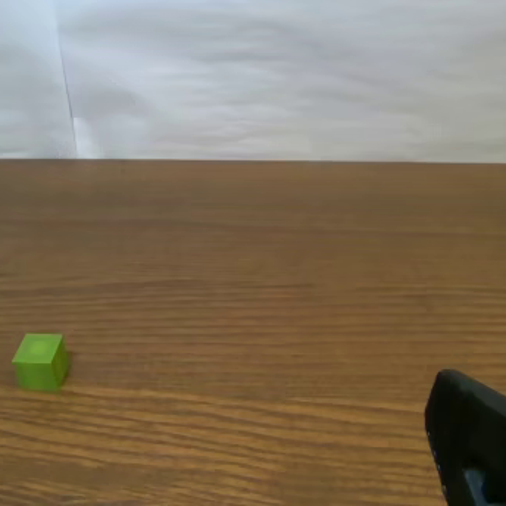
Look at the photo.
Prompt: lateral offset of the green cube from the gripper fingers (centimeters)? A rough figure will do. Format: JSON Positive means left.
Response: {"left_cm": 10}

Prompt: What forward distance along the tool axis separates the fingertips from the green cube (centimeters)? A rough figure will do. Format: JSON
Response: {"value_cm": 16}

